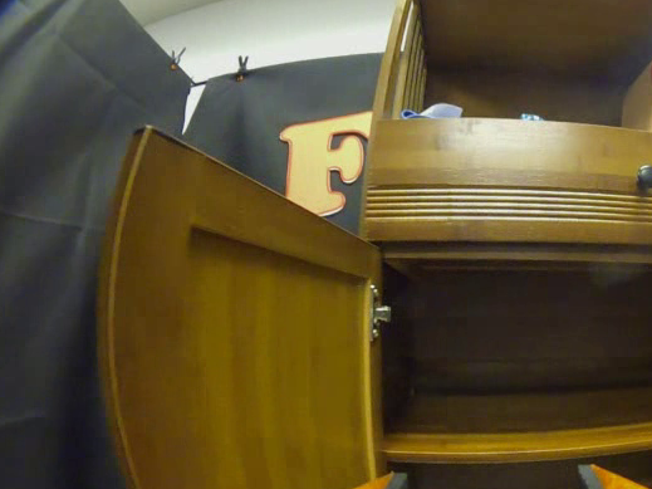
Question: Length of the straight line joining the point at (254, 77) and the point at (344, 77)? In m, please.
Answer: 0.087 m

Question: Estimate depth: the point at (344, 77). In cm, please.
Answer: 29.9 cm

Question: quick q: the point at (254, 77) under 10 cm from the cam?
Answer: No

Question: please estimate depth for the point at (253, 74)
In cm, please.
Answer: 33.1 cm

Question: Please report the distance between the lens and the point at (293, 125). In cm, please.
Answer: 30.6 cm

